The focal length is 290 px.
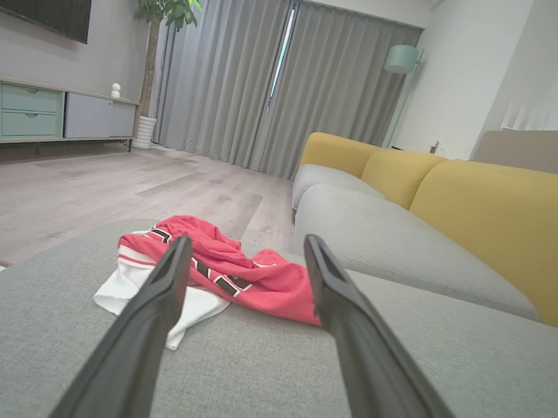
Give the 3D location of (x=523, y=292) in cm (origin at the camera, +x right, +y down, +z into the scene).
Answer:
(68.6, 23.5, 84.2)

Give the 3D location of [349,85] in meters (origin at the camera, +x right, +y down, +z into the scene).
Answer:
(0.832, -1.484, 3.587)

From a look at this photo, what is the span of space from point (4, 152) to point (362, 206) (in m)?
2.313

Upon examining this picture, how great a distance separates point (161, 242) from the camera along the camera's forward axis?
0.309m

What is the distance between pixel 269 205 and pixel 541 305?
67.85 inches

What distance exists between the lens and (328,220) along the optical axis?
0.957 metres

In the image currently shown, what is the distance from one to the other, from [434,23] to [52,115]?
12.039 ft

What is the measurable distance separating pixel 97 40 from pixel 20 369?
10.045ft

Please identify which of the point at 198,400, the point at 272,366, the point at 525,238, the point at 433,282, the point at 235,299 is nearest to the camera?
the point at 198,400

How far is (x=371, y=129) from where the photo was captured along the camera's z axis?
3.700 m

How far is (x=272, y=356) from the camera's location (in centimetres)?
25.6

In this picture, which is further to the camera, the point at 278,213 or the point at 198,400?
the point at 278,213

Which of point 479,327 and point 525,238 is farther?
point 525,238

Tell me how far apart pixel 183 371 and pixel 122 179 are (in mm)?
1962

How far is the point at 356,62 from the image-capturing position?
11.567ft

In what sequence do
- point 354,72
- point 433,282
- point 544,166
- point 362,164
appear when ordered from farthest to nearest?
point 354,72
point 362,164
point 544,166
point 433,282

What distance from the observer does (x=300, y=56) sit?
3.522 meters

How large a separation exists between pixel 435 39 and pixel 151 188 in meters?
3.070

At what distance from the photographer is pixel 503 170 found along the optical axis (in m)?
1.174

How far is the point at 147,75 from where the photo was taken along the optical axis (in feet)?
9.740

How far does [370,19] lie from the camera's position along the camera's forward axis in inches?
134.84

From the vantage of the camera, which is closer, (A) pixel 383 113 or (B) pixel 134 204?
(B) pixel 134 204

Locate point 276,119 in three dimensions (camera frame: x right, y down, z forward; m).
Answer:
(-0.033, -1.135, 3.700)
